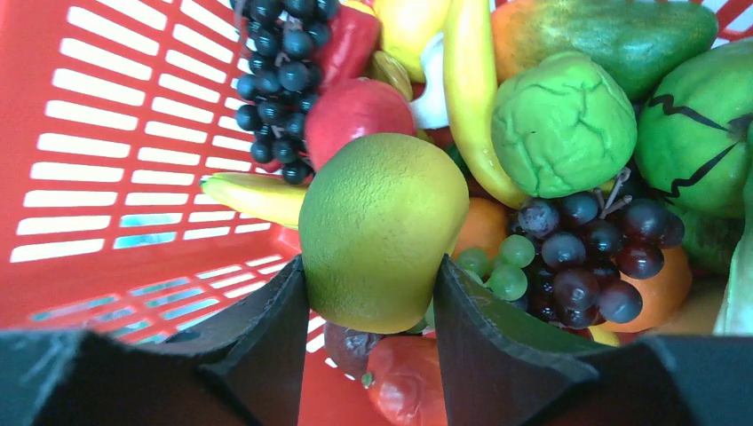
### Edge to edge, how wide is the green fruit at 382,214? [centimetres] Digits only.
4.9

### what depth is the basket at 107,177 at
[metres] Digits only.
0.225

